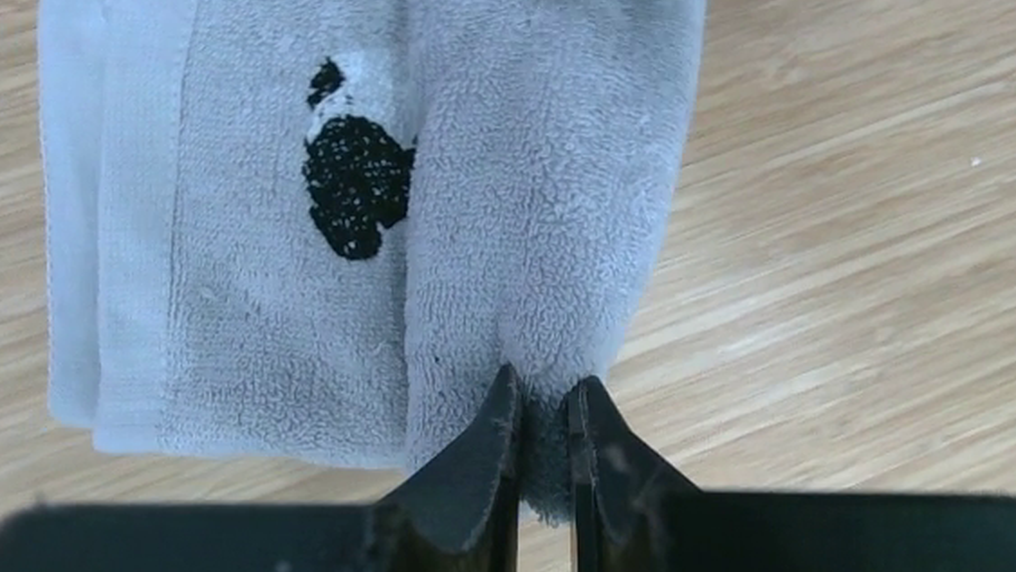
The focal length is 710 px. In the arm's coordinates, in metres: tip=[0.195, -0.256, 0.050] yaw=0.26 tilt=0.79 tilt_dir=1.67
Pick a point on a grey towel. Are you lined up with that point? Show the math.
Grey towel: pixel (556, 94)
Going straight down, the gripper lands at: (528, 355)
Gap right in the image ≈ -0.001 m
Gap up in the image ≈ 0.058 m
Image right, in the arm's axes = (cos(yaw), sin(yaw)) = (cos(0.26), sin(0.26)) = (0.966, 0.257)
Image up, in the arm's axes = (-sin(yaw), cos(yaw)) = (-0.257, 0.966)
Move = gap right × image right + gap up × image up = -0.001 × (0.966, 0.257) + 0.058 × (-0.257, 0.966) = (-0.016, 0.056) m
New position = tip + move = (0.195, -0.256) + (-0.016, 0.056) = (0.179, -0.200) m
Distance to move = √((-0.016)² + 0.056²) = 0.058 m
Lined up (within 0.02 m)? 0.058 ≥ 0.02, so no
